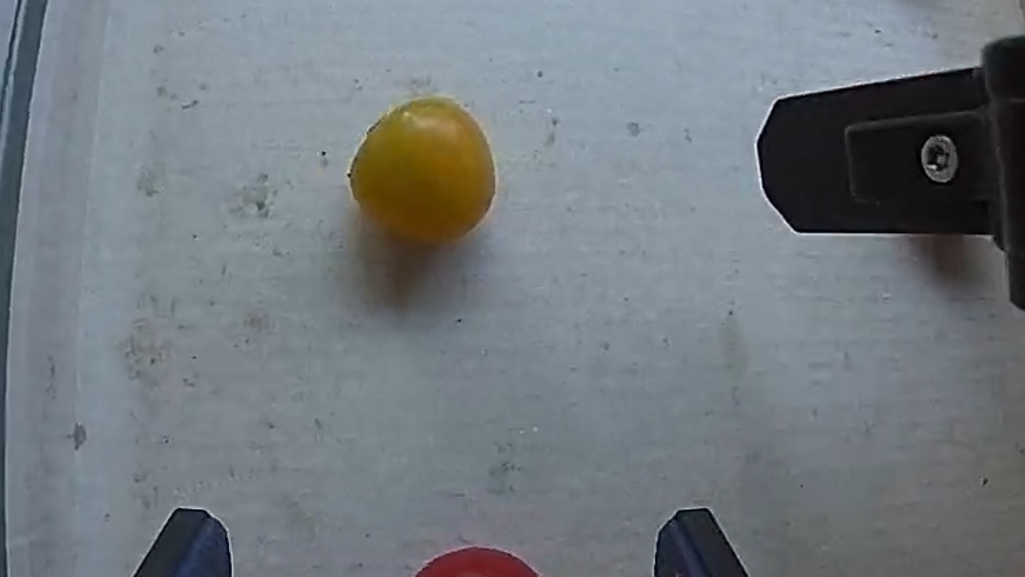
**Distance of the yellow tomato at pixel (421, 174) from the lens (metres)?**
roughly 0.125 m

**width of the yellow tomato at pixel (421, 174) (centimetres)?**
roughly 2.1 cm

